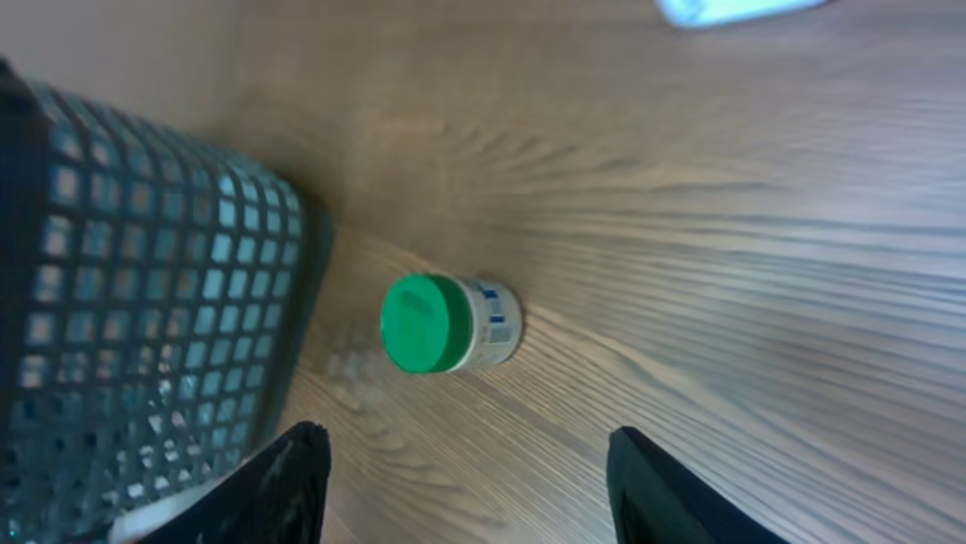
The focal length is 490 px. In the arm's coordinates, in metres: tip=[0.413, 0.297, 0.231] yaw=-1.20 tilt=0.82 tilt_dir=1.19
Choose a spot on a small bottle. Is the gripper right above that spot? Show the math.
Small bottle: pixel (450, 324)
Going straight down, the gripper lands at: (731, 363)
Error right in the picture ≈ -0.141 m
Error up in the picture ≈ 0.021 m
Picture right, in the arm's axes = (cos(yaw), sin(yaw)) = (cos(-1.20), sin(-1.20)) = (0.362, -0.932)
Picture up, in the arm's axes = (-sin(yaw), cos(yaw)) = (0.932, 0.362)
Move = error right × picture right + error up × picture up = -0.141 × (0.362, -0.932) + 0.021 × (0.932, 0.362) = (-0.031, 0.139) m
New position = tip + move = (0.413, 0.297) + (-0.031, 0.139) = (0.382, 0.436) m
Length of the move = √((-0.031)² + 0.139²) = 0.142 m
Lined up (within 0.02 m)? 0.142 ≥ 0.02, so no
